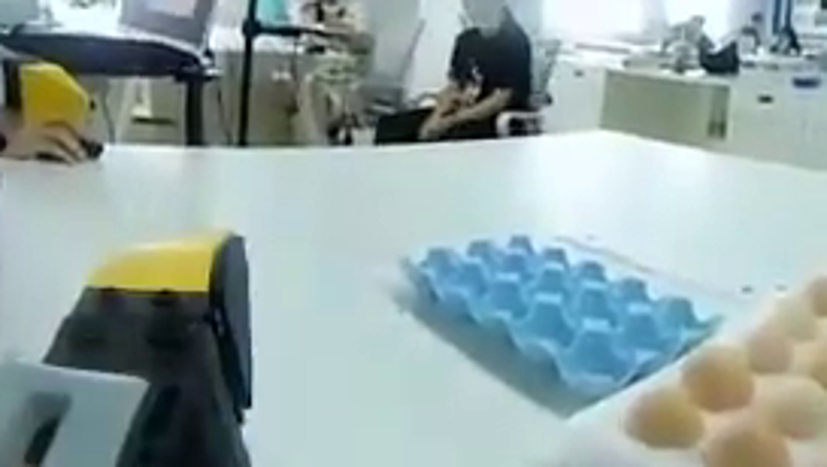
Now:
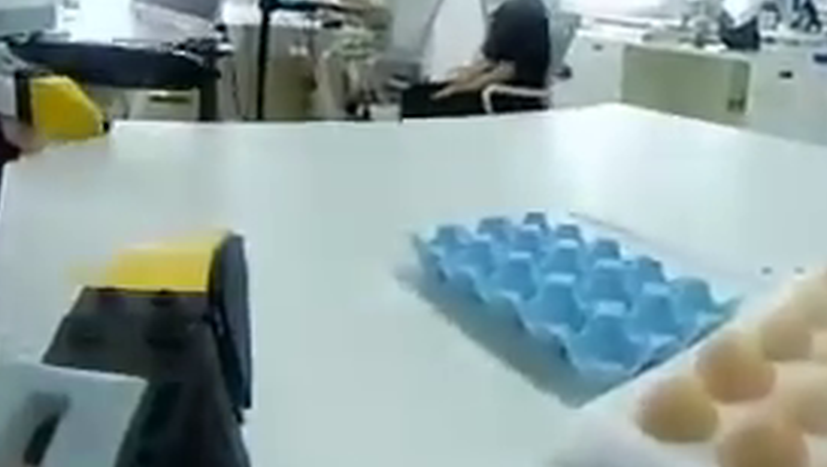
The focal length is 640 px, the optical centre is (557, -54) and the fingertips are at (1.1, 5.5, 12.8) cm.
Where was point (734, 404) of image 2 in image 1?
[719, 413]
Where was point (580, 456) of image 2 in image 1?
[571, 462]
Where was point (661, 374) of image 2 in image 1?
[648, 386]
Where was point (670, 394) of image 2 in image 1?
[657, 404]
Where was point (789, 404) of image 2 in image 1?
[769, 412]
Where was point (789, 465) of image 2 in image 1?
out of view
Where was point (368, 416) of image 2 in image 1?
[366, 429]
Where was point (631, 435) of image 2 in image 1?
[621, 442]
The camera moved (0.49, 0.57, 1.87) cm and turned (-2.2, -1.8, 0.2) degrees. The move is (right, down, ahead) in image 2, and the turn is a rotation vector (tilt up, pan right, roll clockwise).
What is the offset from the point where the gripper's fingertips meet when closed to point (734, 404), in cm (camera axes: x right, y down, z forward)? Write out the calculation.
Same point in image 1: (719, 413)
Lens distortion: too large to triangulate
Estimated depth ≈ 25.1 cm
Right of the camera ≈ 8.9 cm
Down from the camera ≈ 23.0 cm
Offset = (right, down, depth) - fingertips = (8.9, 23.0, 25.1) - (1.1, 5.5, 12.8) = (7.8, 17.5, 12.3) cm
Between the fingers? no
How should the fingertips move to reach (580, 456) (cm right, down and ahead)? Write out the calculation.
Same point in image 1: (571, 462)
Lens distortion: too large to triangulate
Estimated depth ≈ 23.8 cm
Right of the camera ≈ 1.1 cm
Down from the camera ≈ 24.8 cm
Offset = (right, down, depth) - fingertips = (1.1, 24.8, 23.8) - (1.1, 5.5, 12.8) = (0.0, 19.3, 11.0) cm
Between the fingers? no
